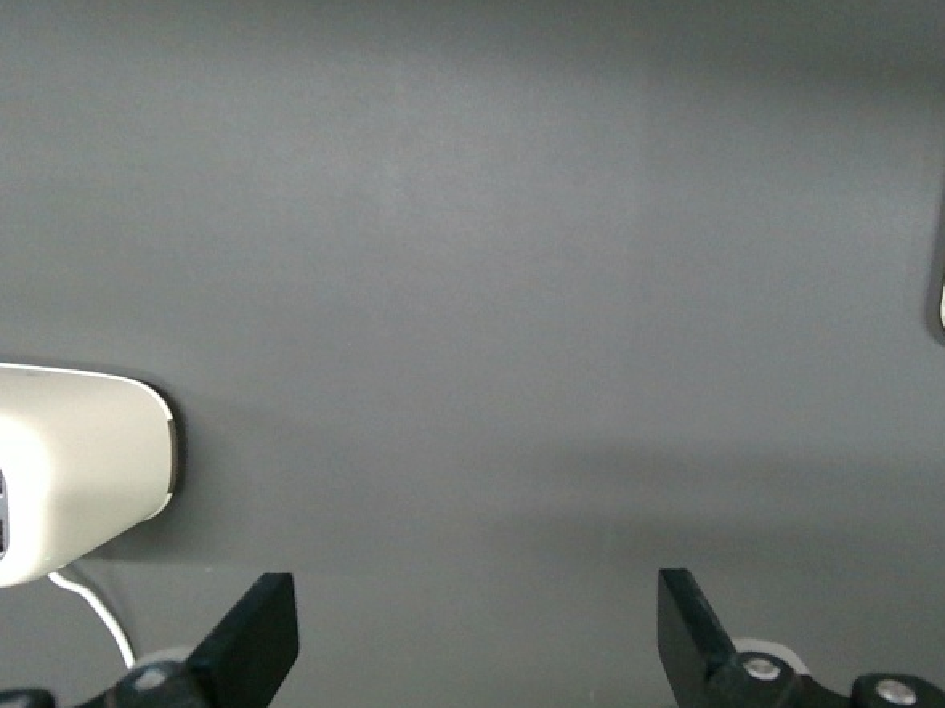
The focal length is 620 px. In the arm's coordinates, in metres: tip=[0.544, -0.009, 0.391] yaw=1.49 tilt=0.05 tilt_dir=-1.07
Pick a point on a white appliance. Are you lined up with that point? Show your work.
White appliance: at (74, 484)
Where the gripper would land: (526, 394)
Error right in the picture ≈ -0.323 m
Error up in the picture ≈ -0.042 m
Picture right, in the arm's axes = (cos(yaw), sin(yaw)) = (cos(1.49), sin(1.49)) = (0.081, 0.997)
Picture up, in the arm's axes = (-sin(yaw), cos(yaw)) = (-0.997, 0.081)
Move = error right × picture right + error up × picture up = -0.323 × (0.081, 0.997) + (-0.042) × (-0.997, 0.081) = (0.016, -0.325) m
New position = tip + move = (0.544, -0.009) + (0.016, -0.325) = (0.560, -0.334) m
Length of the move = √(0.016² + (-0.325)²) = 0.325 m
Lined up (within 0.02 m)? 0.325 ≥ 0.02, so no
